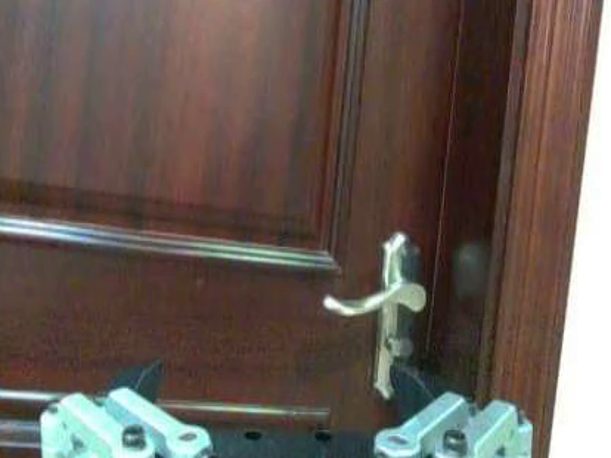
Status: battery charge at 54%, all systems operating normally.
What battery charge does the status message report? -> 54%
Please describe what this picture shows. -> The picture shows a brown wooden door with a metal lever and a wooden frame, with parts of a robotic gripper visible along the bottom edge.
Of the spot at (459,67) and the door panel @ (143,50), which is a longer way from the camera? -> spot at (459,67)
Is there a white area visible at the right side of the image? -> Yes, a white area is visible at the right side of the image.
